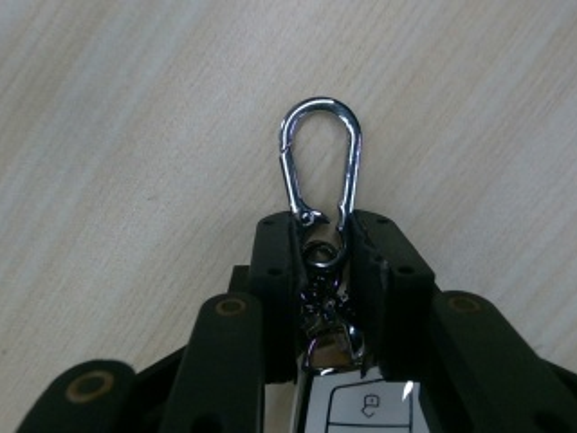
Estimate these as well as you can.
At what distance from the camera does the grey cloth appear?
Grey cloth not visible.

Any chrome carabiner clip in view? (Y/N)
Y.

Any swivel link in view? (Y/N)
Y.

